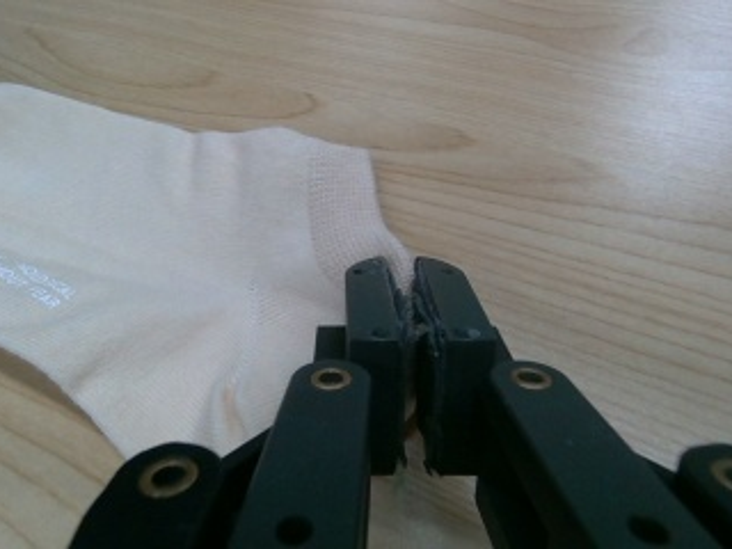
Between the point at 518,399 and the point at 275,374, which is further from where the shot was taken?

the point at 275,374

The point at 643,259 is how far from the point at 671,380 (cm)?

about 2.9 centimeters

please estimate depth for the point at 76,428
Give it in cm.

about 10.6 centimeters

Along the viewing direction, how far away is the point at 643,259 (cm)?

about 11.7 centimeters

which one is more distant the point at 687,170 or the point at 671,380

the point at 687,170

